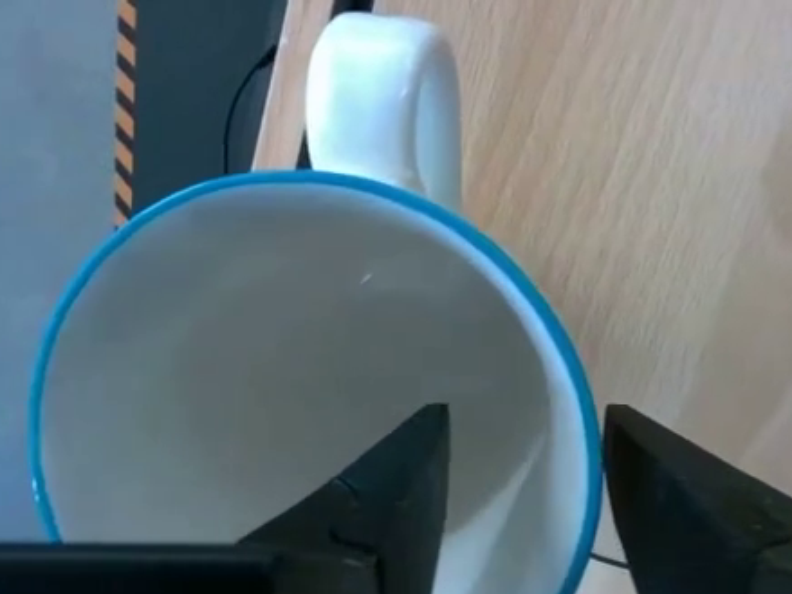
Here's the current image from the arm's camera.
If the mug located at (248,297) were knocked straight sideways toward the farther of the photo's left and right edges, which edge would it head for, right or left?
right
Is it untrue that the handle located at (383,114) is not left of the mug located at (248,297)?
no
